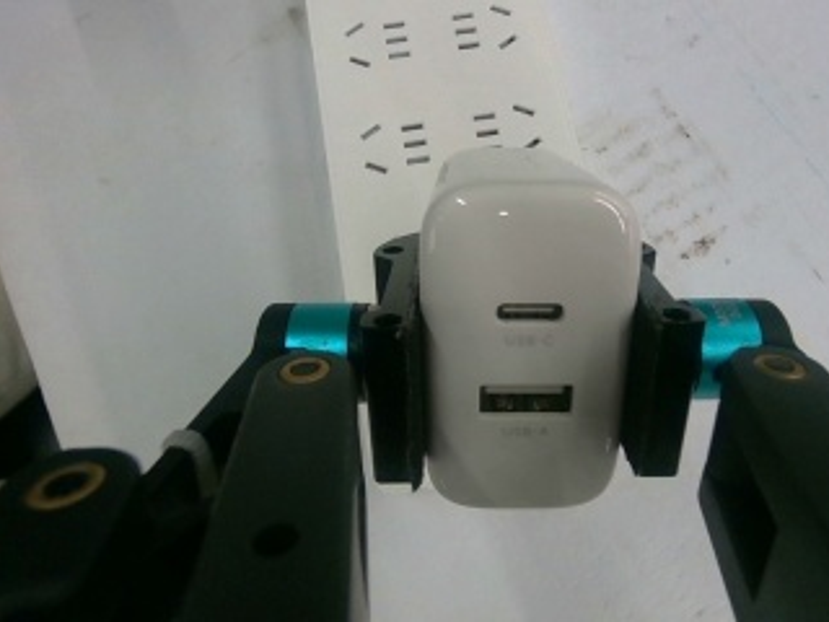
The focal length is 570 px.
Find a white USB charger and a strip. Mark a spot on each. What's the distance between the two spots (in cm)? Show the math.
White USB charger: at (529, 351), depth ≈ 8.4 cm
Strip: at (433, 89), depth ≈ 19.7 cm
Difference across the image ≈ 8.6 cm
Depth difference = 19.7 - 8.4 = 11.3 cm
Distance = sqrt(difference across the image^2 + depth difference^2) = sqrt(8.6^2 + 11.3^2) = 14.2 cm
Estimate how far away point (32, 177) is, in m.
0.21
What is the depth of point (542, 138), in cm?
19.3
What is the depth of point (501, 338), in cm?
8.3
